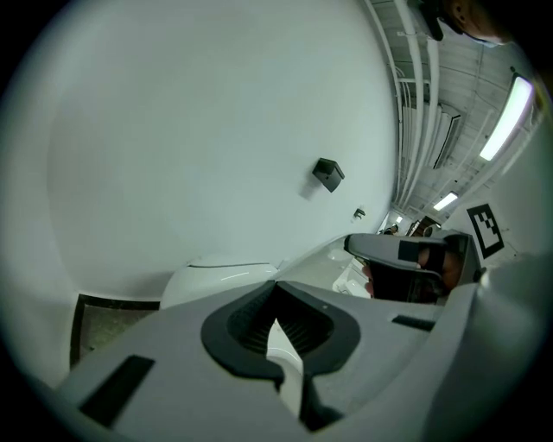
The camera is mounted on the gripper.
please estimate depth for the lid located at <215, 278>
=> 26.3 cm
closer one? pixel <187, 200> / pixel <216, 268>
=> Pixel <216, 268>
Tell me which of pixel <351, 198> and pixel <279, 117> sits nearer to the lens.
=> Pixel <279, 117>
Does pixel <304, 113> fall at a range of less than 100 cm from the camera?
=> Yes
Has pixel <368, 171> got more than 300 cm of space between it and the camera?
=> No
What's the camera depth reading for pixel <264, 167>?
=> 51.3 cm
